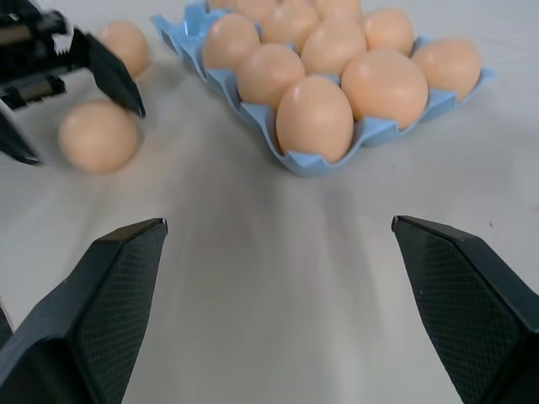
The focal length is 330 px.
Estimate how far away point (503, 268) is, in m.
0.07
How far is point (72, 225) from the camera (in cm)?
18.4
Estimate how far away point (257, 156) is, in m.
0.21
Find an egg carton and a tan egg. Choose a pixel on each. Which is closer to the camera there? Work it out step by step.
Egg carton: at (184, 37), depth ≈ 25.9 cm
Tan egg: at (98, 130), depth ≈ 18.1 cm
Compare the depths: 18.1 < 25.9
Closer to the camera: tan egg
